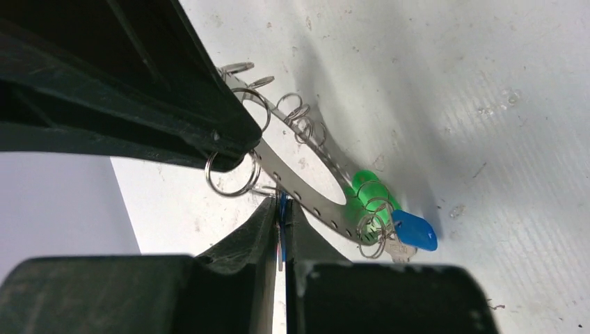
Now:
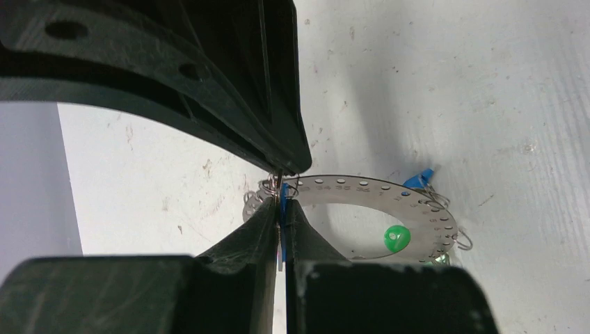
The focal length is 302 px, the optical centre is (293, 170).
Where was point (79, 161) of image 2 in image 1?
[131, 197]
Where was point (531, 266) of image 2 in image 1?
[550, 241]
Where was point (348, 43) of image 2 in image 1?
[309, 36]
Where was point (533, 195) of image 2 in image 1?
[532, 156]
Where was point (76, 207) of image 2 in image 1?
[136, 237]
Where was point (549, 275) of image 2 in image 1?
[574, 249]
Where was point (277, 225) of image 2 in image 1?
on the gripper
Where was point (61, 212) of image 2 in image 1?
[127, 244]
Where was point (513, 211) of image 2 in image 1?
[514, 180]
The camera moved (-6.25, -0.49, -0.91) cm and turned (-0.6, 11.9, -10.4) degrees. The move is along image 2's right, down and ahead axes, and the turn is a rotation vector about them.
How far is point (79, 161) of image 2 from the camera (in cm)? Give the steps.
Same point in image 1: (131, 197)
Lens distortion: small
With the camera's turn undone = (131, 197) rotated by (0.6, -11.9, 10.4) degrees = (37, 157)
Disparity in x = 37 - 79 = -42 px
Pixels from centre = 37 - 293 = -256 px
Depth = (focal length * move right - pixels from centre * move ahead) / disparity = (302 * (-6.25) - (-256) * (-0.91)) / (-42) = (-1887.5 - 232.96) / (-42) = -2120.46 / (-42) = 50.5 cm
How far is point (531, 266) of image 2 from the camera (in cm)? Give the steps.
Same point in image 1: (550, 241)
Lens distortion: small
With the camera's turn undone = (550, 241) rotated by (0.6, -11.9, 10.4) degrees = (443, 263)
Disparity in x = 443 - 531 = -88 px
Pixels from centre = 443 - 293 = 150 px
Depth = (focal length * move right - pixels from centre * move ahead) / disparity = (302 * (-6.25) - 150 * (-0.91)) / (-88) = (-1887.5 - (-136.5)) / (-88) = -1751 / (-88) = 19.9 cm
